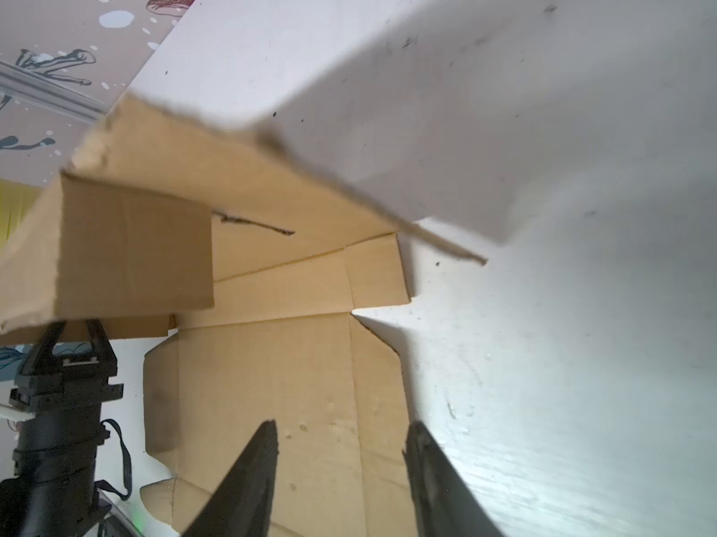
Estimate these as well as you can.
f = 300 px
### Is distance camera to the spot at (462, 472) smaller than 30 cm? Write 1 for yes and 0 for no.
1

### Tell me the distance between the spot at (613, 422) and the spot at (120, 461).
63.3 cm.

### distance camera the spot at (661, 482)
13.5 cm.

### What is the depth value of the spot at (165, 515)?
36.6 cm.

### Find the depth of the spot at (120, 461).
46.6 cm.

